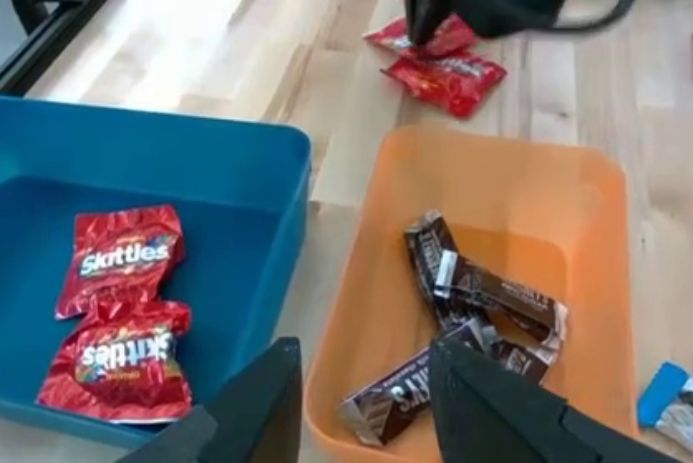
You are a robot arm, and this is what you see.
- gap fingertips the dark brown candy seen at [466, 284]: 19 cm
- gap fingertips the red candy seen at [126, 241]: 26 cm
